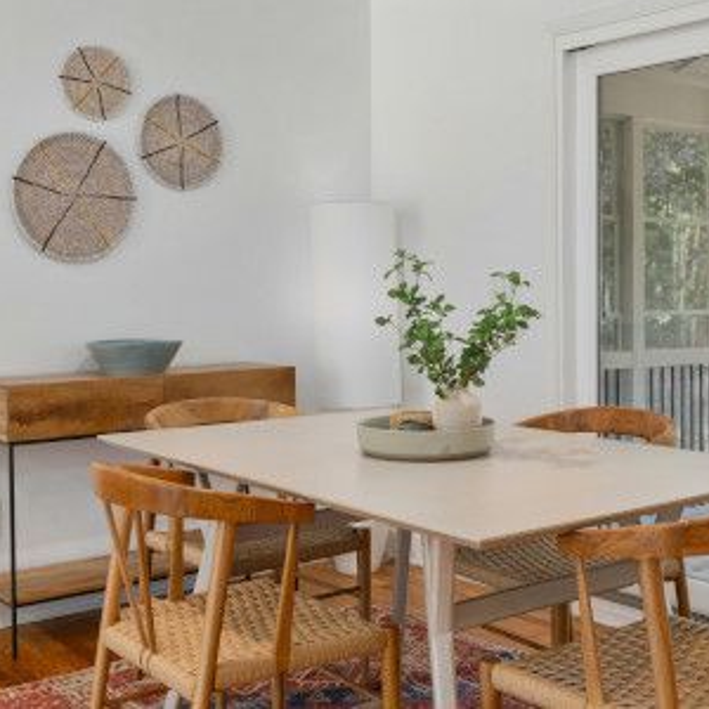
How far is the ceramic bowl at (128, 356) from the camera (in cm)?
380.3
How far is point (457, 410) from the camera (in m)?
2.547
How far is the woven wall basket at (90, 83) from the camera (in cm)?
406.6
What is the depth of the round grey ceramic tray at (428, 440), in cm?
249.2
